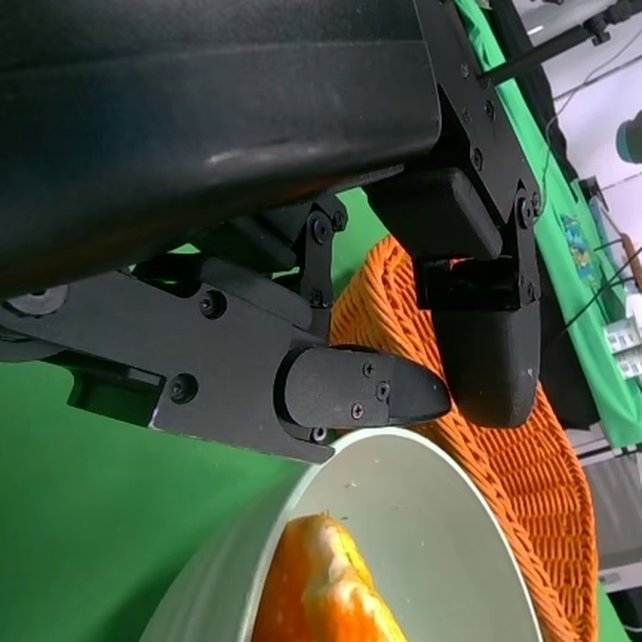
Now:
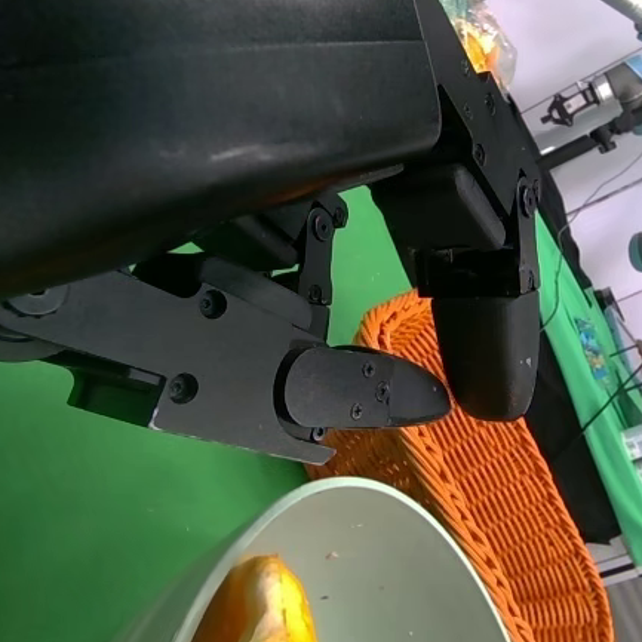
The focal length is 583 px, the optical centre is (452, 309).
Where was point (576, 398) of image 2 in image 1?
[561, 296]
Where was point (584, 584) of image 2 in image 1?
[569, 479]
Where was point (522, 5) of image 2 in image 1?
out of view
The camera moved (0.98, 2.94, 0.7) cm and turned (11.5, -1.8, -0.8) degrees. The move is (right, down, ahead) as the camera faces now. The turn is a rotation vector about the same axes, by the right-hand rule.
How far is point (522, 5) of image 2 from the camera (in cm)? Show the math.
Same point in image 1: out of view, so can't triangulate
Depth ≈ 172.5 cm
